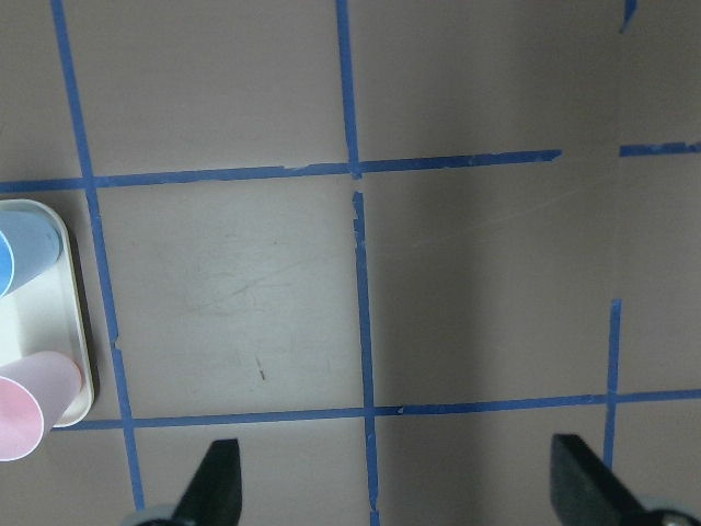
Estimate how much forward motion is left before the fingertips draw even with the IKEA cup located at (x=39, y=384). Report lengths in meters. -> 0.26 m
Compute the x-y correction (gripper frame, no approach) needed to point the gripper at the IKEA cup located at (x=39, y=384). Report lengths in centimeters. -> left: 28 cm and down: 7 cm
